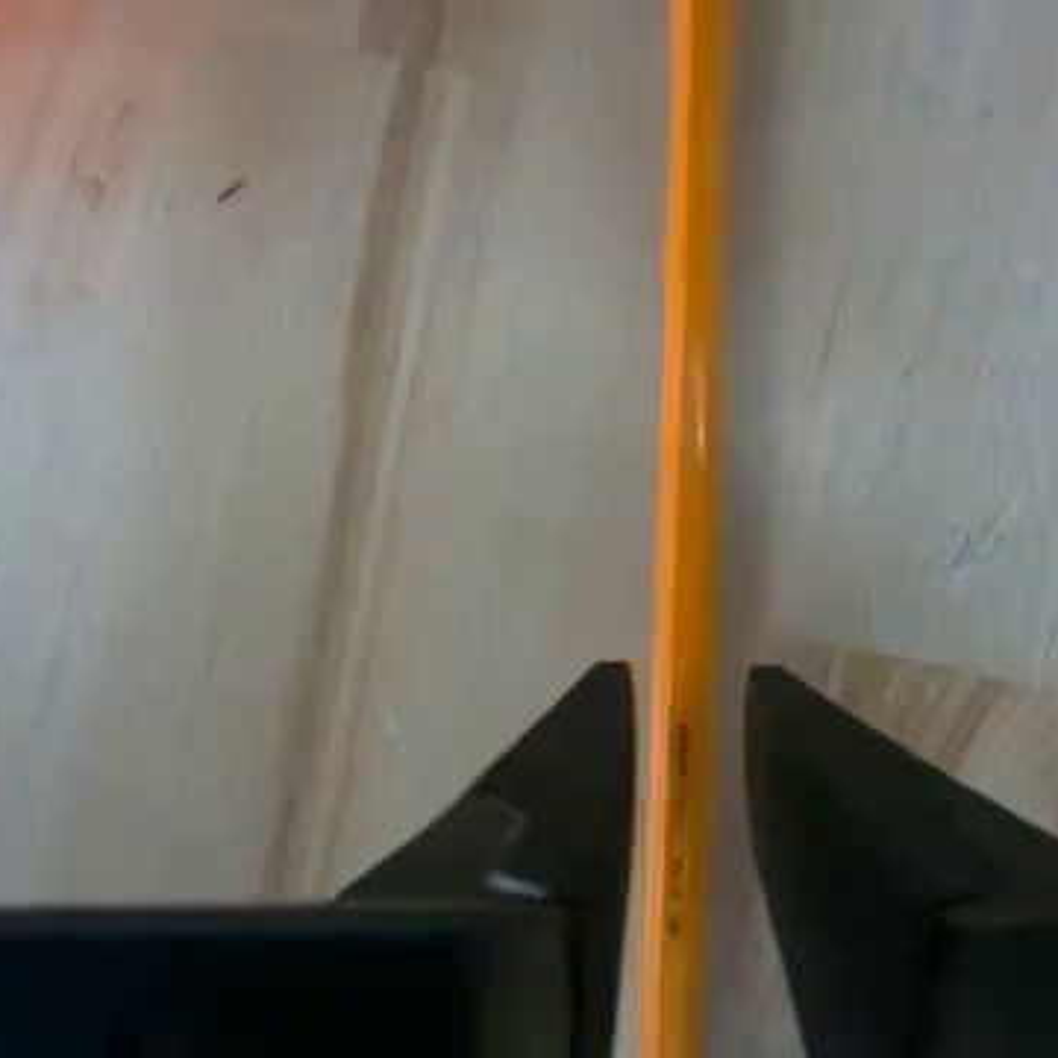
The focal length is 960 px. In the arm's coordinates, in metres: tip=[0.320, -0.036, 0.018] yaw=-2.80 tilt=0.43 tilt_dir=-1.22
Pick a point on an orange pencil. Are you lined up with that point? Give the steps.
Orange pencil: at (683, 750)
Going straight down, the gripper lands at: (682, 693)
Gap right in the image ≈ 0.000 m
Gap up in the image ≈ -0.006 m
Image right, in the arm's axes = (cos(yaw), sin(yaw)) = (cos(-2.80), sin(-2.80)) = (-0.942, -0.335)
Image up, in the arm's axes = (-sin(yaw), cos(yaw)) = (0.335, -0.942)
Move = gap right × image right + gap up × image up = 0.000 × (-0.942, -0.335) + (-0.006) × (0.335, -0.942) = (-0.002, 0.006) m
Goal = tip + move = (0.320, -0.036) + (-0.002, 0.006) = (0.318, -0.030) m
Length of the move = √((-0.002)² + 0.006²) = 0.006 m
Lined up (within 0.02 m)? 0.006 < 0.02, so yes
